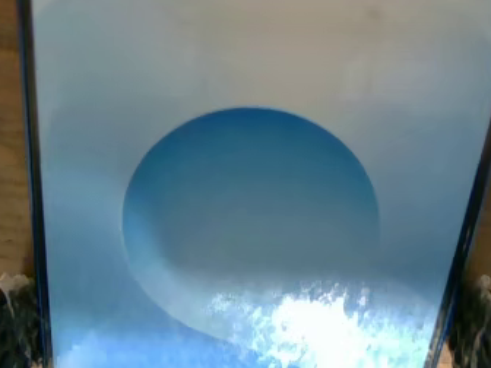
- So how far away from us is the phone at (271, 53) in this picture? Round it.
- 7 centimeters
